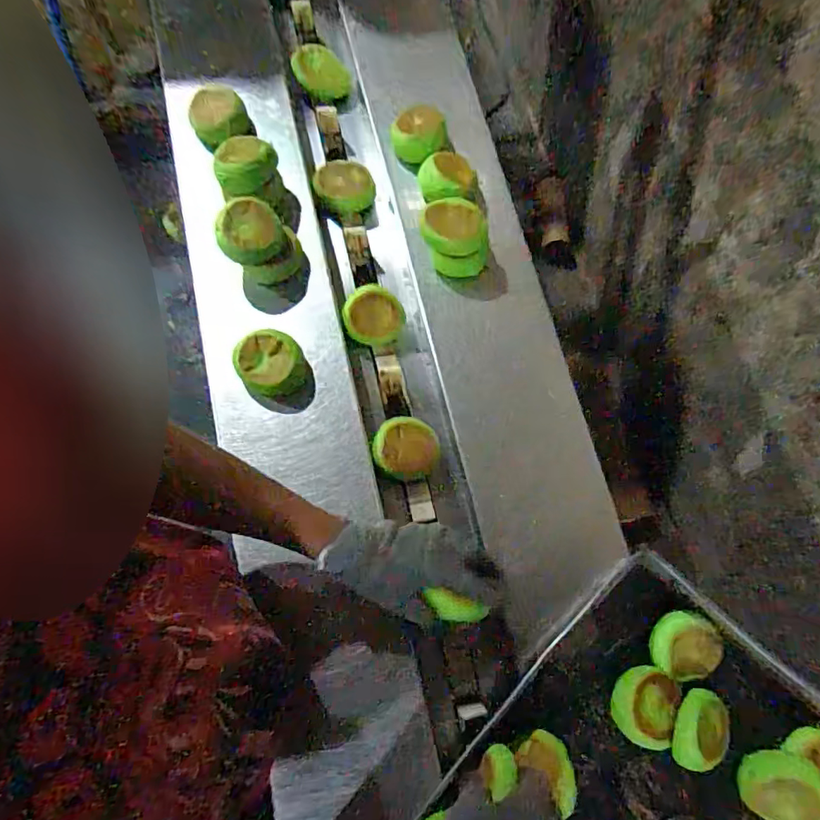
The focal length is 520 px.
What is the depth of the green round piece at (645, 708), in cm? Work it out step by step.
Endpoints: (648, 665), (648, 750)
Real size ≈ 9.3 cm
Size in the image = 750 - 665 = 85 px
Distance from the camera = focal length * real size / size in the image = 520 * 9.3 / 85 = 56.9 cm
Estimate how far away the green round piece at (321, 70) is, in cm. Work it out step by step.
Endpoints: (292, 73), (350, 73)
Real size ≈ 9.0 cm
Size in the image = 350 - 292 = 58 px
Distance from the camera = focal length * real size / size in the image = 520 * 9.0 / 58 = 80.7 cm
